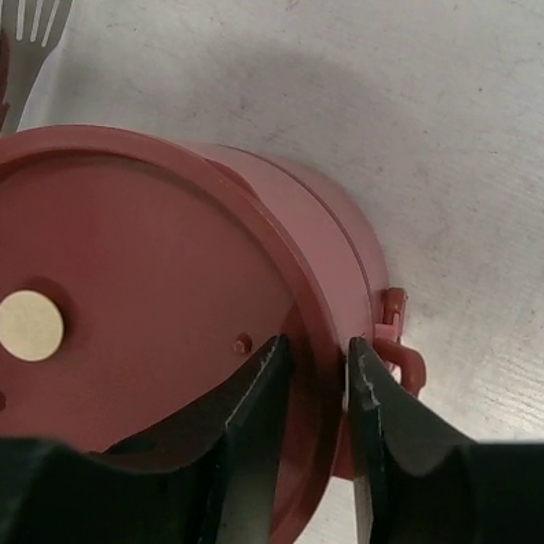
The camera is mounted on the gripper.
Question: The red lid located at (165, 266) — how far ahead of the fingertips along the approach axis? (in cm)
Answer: 1.8

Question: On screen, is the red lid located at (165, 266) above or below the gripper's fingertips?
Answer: above

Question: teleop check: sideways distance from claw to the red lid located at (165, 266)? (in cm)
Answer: left 4.3

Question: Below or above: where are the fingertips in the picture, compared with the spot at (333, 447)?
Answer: above

